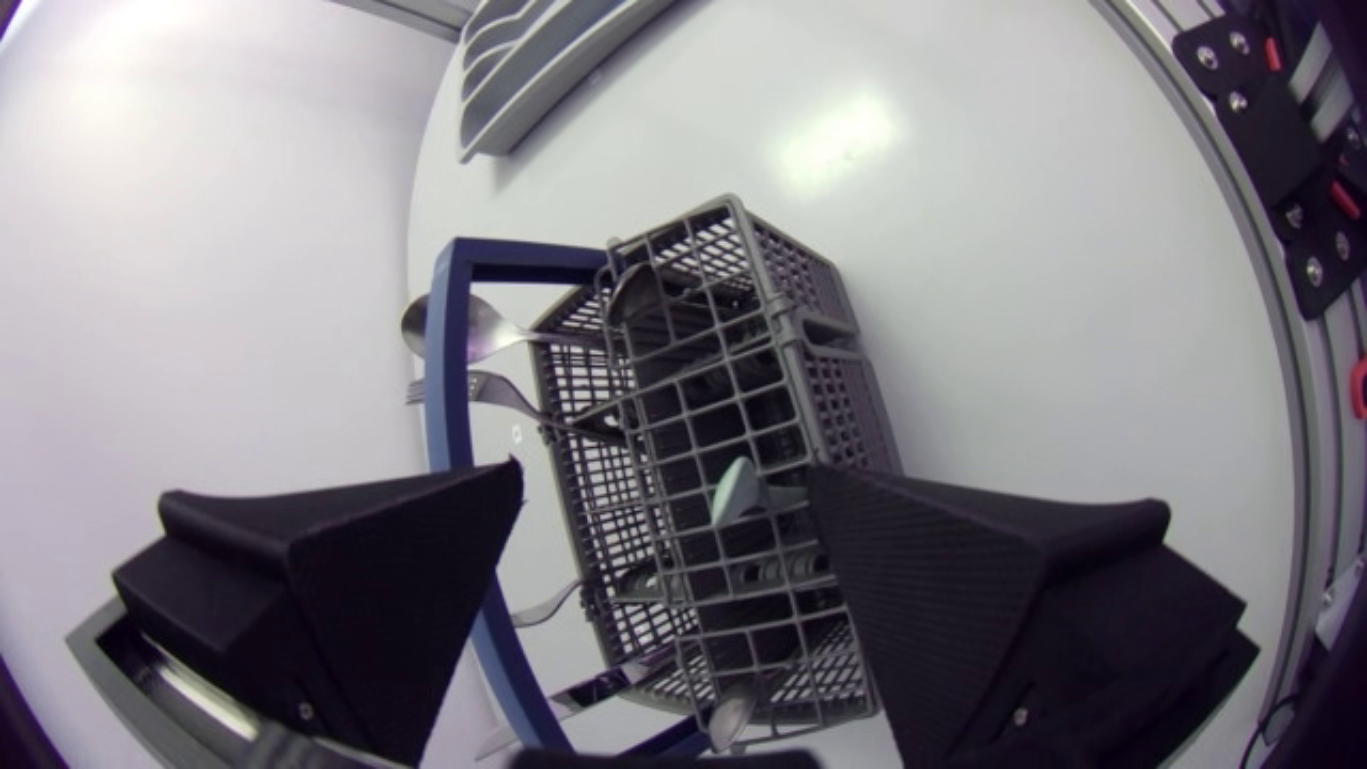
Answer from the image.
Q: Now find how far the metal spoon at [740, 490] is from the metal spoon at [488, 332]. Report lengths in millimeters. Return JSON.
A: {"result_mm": 172}
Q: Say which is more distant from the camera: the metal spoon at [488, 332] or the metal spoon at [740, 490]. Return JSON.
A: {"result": "metal spoon at [488, 332]"}
